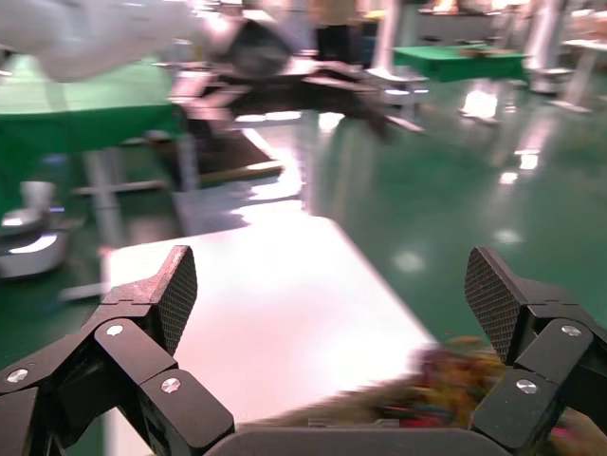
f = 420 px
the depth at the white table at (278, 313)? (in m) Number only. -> 0.784
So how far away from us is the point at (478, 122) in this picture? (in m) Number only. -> 3.550
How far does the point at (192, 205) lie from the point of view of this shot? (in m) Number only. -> 1.715
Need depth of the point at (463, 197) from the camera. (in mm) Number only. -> 2486
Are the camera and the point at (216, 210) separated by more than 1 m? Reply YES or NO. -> YES
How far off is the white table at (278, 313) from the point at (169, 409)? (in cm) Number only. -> 72.2
